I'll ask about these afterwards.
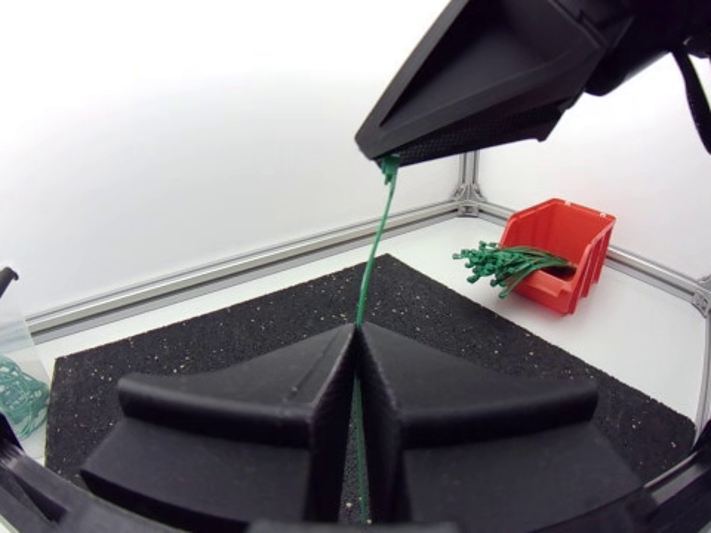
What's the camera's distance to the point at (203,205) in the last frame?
The point at (203,205) in the last frame sits about 52.7 centimetres away.
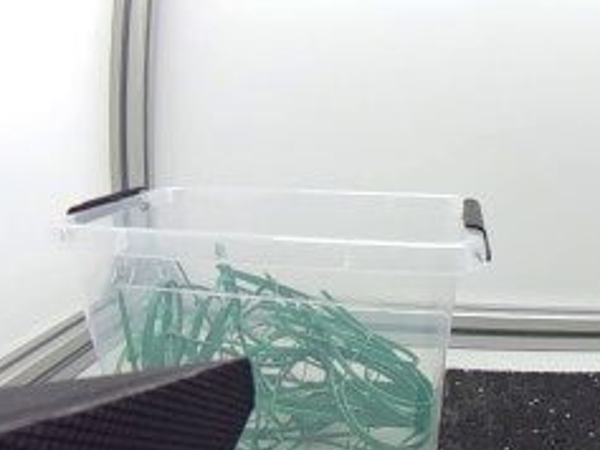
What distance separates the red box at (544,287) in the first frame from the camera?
Close to 42.4 centimetres.
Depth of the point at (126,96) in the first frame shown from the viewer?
Close to 37.8 centimetres.
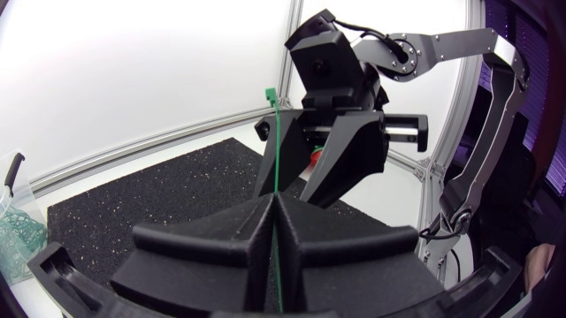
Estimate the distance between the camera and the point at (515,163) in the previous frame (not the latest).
The point at (515,163) in the previous frame (not the latest) sits about 57.9 centimetres away.
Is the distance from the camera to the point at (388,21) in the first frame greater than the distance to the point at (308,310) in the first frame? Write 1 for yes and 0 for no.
1
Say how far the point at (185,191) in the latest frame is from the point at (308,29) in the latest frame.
I'd say 37.6 centimetres.
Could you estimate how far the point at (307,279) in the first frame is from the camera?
The point at (307,279) in the first frame sits about 58.0 centimetres away.
